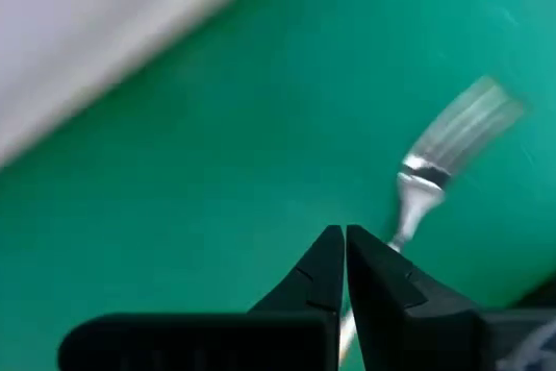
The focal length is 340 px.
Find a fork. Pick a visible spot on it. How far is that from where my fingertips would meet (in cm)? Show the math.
Where the fingertips would meet: pixel (352, 244), depth: about 10.9 cm
Fork: pixel (446, 156), depth: about 15.4 cm
Ahead = object depth - fingertip depth = 15.4 - 10.9 = 4.5 cm
Right of the fingertips: about 4.7 cm
Down from the fingertips: about -3.2 cm
Total distance = sqrt(ahead^2 + right^2 + down^2) = sqrt(4.5^2 + 4.7^2 + (-3.2)^2) = 7.3 cm
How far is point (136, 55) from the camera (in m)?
0.130
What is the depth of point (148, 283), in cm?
15.3
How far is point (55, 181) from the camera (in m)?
0.136
